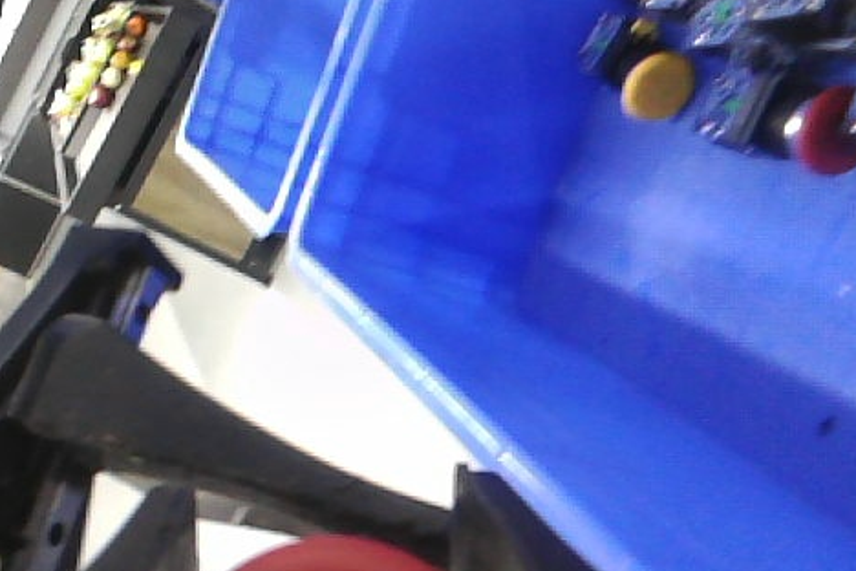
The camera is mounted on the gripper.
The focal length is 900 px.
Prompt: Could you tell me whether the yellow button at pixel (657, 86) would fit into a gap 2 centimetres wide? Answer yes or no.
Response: no

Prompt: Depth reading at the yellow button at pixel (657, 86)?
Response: Along the camera's viewing axis, the yellow button at pixel (657, 86) is 49.6 centimetres out.

